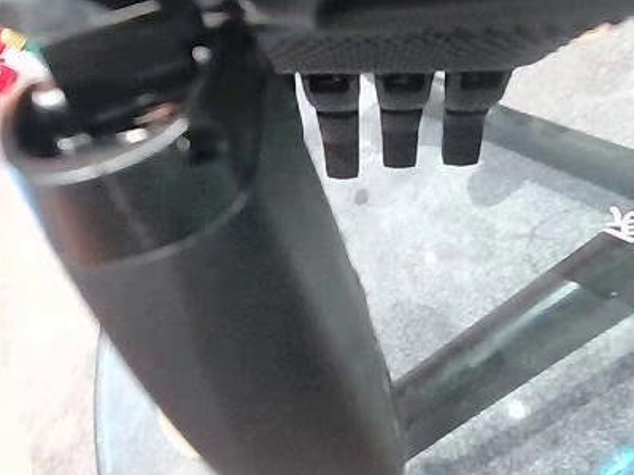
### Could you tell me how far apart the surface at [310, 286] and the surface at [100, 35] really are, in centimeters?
Best guess: 4.4 centimeters.

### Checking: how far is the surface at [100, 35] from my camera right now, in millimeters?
Approximately 52 millimeters.

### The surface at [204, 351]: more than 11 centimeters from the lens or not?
nope

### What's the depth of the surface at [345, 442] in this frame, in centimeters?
Depth: 9.7 centimeters.

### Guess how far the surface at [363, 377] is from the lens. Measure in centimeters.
It's about 9.4 centimeters away.

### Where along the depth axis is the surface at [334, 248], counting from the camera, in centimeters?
8.1 centimeters or so.

